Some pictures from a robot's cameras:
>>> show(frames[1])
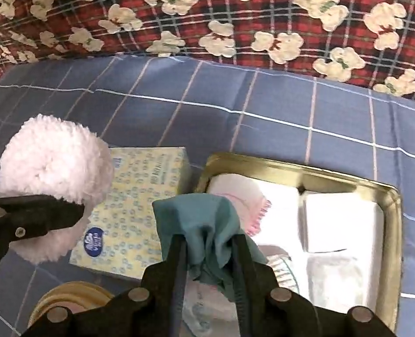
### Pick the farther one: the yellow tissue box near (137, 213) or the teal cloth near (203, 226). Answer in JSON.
{"value": "yellow tissue box"}

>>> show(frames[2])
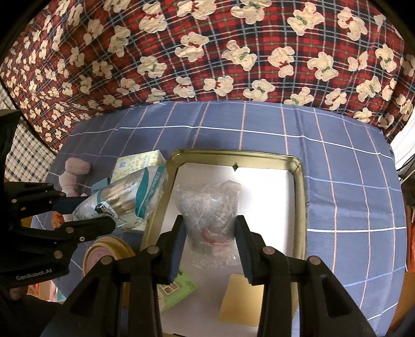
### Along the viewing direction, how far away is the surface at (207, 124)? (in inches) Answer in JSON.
{"value_in": 13.0}

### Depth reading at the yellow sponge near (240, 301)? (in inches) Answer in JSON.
{"value_in": 5.3}

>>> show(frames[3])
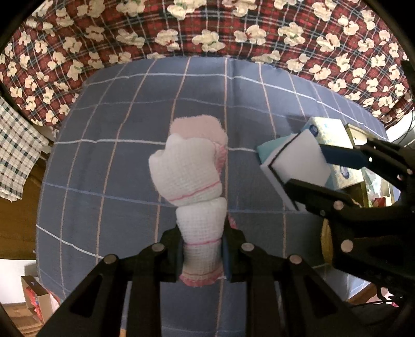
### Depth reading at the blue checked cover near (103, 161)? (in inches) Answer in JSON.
{"value_in": 8.6}

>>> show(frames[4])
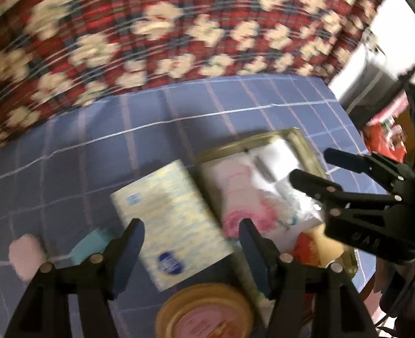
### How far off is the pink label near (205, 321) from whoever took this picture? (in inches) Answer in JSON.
{"value_in": 5.9}

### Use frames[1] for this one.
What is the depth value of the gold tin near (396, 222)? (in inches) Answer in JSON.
{"value_in": 8.0}

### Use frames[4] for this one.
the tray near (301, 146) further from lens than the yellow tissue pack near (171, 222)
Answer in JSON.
{"value": true}

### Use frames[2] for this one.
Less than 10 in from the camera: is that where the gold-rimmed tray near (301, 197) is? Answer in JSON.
{"value": true}

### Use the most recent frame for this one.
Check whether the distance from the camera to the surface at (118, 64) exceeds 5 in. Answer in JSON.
{"value": true}

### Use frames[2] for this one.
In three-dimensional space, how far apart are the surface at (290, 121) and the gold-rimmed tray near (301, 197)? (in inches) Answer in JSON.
{"value_in": 7.8}

